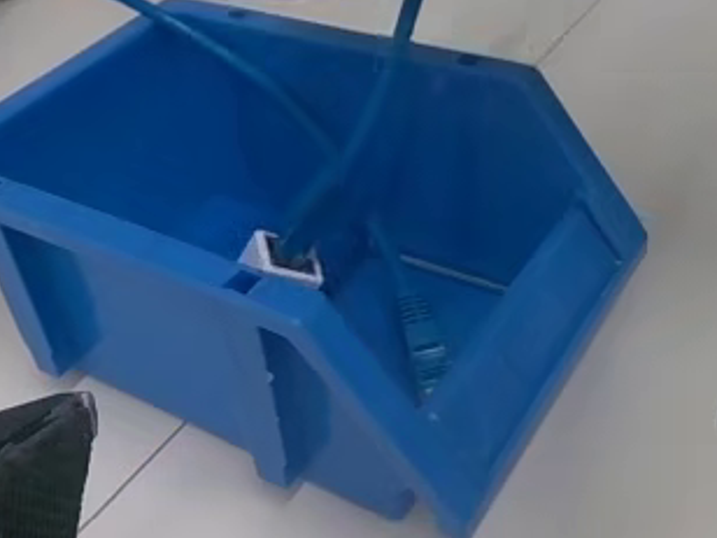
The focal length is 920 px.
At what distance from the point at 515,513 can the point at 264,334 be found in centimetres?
9.1

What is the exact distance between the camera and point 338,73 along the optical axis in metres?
0.30

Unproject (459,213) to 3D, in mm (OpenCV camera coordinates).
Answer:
(33, -18, 303)

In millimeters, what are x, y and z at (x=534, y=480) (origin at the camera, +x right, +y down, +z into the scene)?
(49, 59, 254)

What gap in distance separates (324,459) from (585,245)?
9.5 centimetres

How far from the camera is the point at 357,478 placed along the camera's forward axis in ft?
0.79

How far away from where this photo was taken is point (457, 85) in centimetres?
27.4

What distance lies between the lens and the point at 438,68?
0.898ft

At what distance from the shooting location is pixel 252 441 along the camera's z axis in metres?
0.25

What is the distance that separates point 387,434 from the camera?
7.81 inches

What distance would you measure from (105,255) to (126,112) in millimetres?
94

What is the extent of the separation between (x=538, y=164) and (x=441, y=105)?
0.04m

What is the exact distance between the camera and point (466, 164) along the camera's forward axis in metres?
0.29

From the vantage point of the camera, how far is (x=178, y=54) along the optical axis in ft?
1.02

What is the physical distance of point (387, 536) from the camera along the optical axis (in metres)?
0.24

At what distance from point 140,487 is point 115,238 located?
8.5 centimetres

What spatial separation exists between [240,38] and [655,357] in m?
0.17

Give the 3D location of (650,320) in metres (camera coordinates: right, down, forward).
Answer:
(0.093, 0.017, 0.295)
